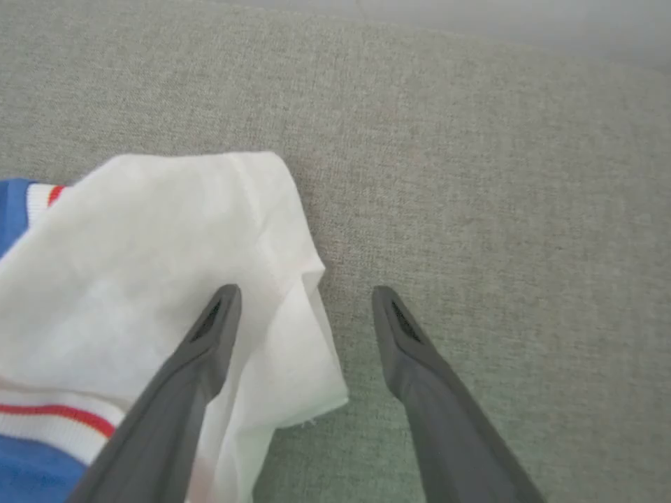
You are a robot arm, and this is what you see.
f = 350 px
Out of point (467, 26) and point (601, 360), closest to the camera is point (601, 360).
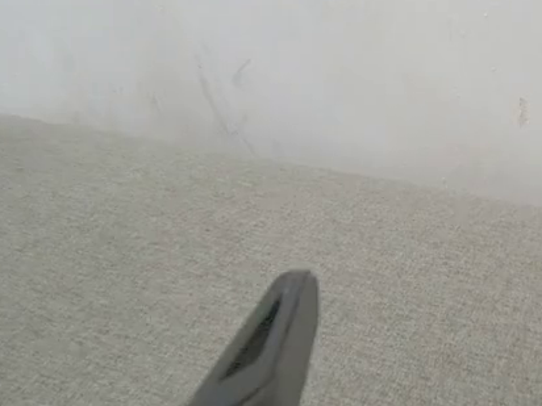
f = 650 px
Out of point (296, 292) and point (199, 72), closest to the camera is point (296, 292).
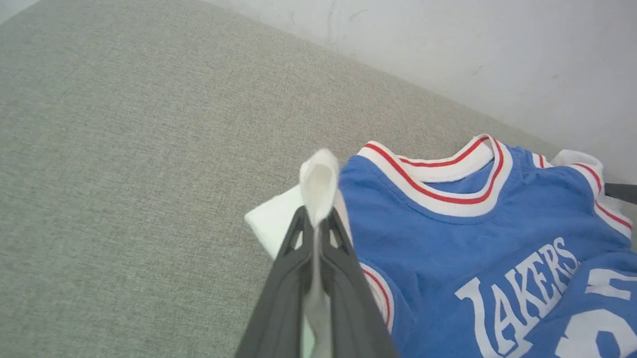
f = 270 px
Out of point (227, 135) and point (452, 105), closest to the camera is point (227, 135).
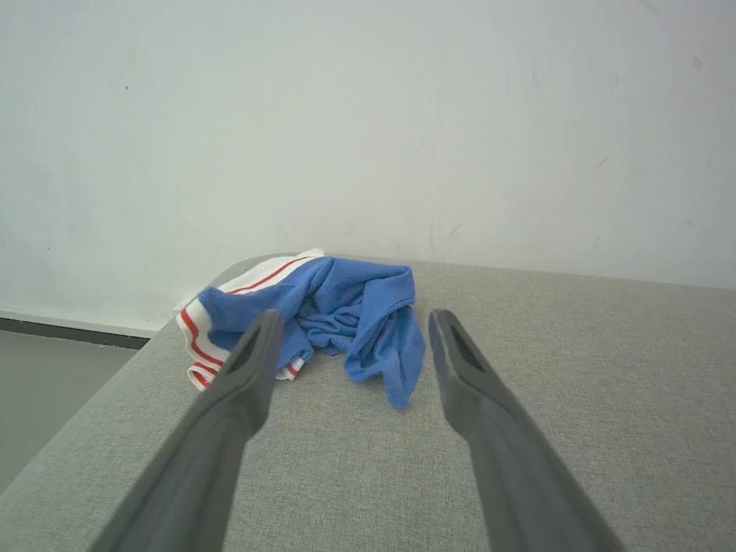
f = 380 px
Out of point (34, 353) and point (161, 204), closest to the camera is point (161, 204).
